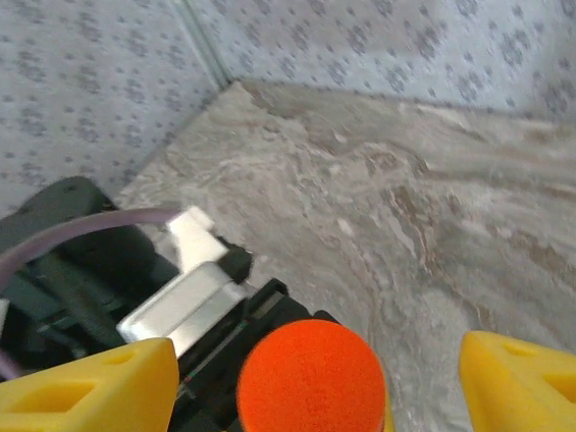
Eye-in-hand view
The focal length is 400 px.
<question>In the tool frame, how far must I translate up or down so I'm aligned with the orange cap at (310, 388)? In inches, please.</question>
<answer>The gripper should go 1.4 in down.</answer>
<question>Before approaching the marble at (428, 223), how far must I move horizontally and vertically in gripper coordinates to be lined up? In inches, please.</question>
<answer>You'd move 5.5 in right and 6.2 in down.</answer>
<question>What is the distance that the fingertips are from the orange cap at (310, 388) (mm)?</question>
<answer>Approximately 40 mm.</answer>
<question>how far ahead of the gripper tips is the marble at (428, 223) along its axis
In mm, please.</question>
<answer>About 357 mm, forward only.</answer>
